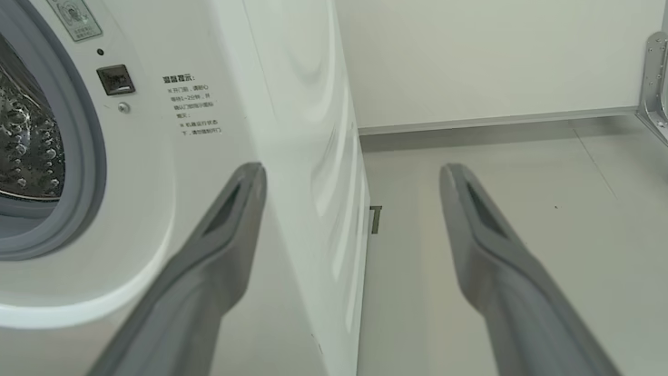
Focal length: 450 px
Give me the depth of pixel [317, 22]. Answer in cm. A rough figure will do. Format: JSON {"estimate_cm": 56}
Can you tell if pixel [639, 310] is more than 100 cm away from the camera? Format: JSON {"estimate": false}
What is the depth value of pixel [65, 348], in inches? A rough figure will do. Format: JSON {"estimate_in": 19}
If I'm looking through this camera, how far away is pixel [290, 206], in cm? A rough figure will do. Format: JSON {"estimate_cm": 38}
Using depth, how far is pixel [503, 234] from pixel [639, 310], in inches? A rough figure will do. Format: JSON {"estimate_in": 27}
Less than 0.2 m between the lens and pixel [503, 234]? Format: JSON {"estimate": true}
